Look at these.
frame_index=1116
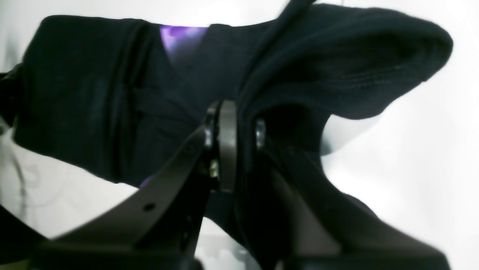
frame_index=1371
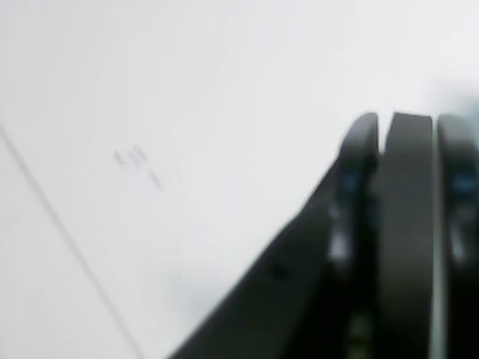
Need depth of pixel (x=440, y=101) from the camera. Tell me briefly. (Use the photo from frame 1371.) I'd say 14.9 cm.
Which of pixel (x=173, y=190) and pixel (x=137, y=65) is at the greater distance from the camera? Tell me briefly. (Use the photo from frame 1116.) I think pixel (x=137, y=65).
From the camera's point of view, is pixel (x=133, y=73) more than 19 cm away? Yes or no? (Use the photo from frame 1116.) Yes.
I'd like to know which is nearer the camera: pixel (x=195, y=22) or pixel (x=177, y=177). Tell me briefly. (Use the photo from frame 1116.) Pixel (x=177, y=177) is closest.
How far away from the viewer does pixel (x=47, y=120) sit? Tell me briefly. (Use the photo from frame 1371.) That's 22.3 cm.
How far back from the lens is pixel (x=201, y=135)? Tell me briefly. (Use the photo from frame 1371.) About 19.0 cm.
